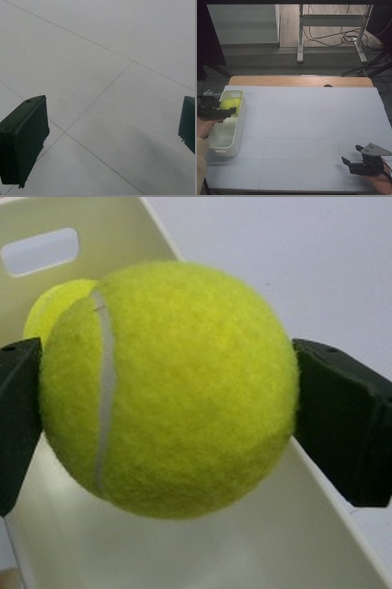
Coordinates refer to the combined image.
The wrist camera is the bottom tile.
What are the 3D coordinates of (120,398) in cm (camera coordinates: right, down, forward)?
(-1.7, 0.1, 7.8)

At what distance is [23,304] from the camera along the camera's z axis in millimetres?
193

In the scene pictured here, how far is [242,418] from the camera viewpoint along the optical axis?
0.272ft

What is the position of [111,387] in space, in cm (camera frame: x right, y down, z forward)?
(-1.9, -0.1, 7.8)

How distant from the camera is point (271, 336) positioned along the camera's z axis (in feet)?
0.299

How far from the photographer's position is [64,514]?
0.604ft

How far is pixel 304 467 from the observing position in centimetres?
12.4

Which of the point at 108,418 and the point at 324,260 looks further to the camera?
the point at 324,260

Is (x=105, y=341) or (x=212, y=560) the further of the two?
(x=212, y=560)

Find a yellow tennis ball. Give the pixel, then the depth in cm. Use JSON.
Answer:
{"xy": [172, 388], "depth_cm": 7.8}

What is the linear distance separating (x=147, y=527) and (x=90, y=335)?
0.140 metres

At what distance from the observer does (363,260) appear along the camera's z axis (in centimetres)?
31.1

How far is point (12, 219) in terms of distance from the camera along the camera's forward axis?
0.159 m

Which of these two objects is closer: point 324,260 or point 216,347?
point 216,347

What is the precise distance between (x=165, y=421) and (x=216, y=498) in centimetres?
2.4

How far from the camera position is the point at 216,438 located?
0.081 meters

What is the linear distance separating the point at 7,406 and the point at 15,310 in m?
0.142
